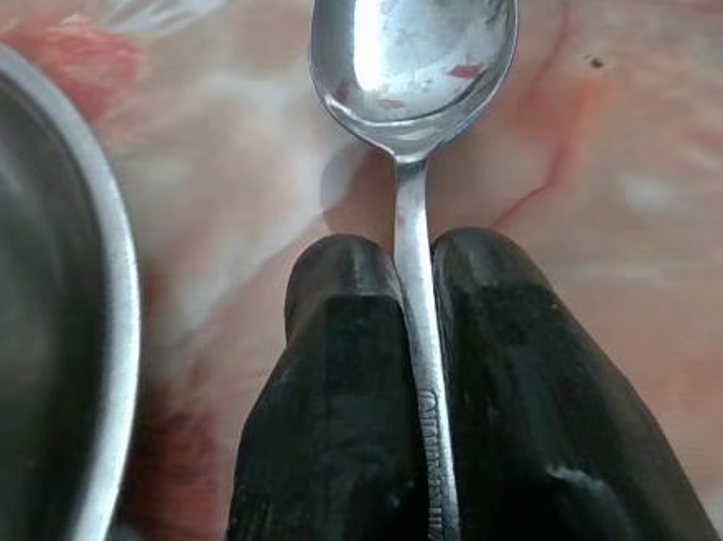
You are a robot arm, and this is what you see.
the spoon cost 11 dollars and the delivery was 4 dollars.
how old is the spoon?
can't tell from the photo

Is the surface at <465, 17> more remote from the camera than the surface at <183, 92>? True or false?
false

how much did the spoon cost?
11 dollars

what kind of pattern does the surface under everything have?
blotchy, marble-like swirls

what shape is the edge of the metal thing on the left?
it's a smooth curve, like part of a circle.

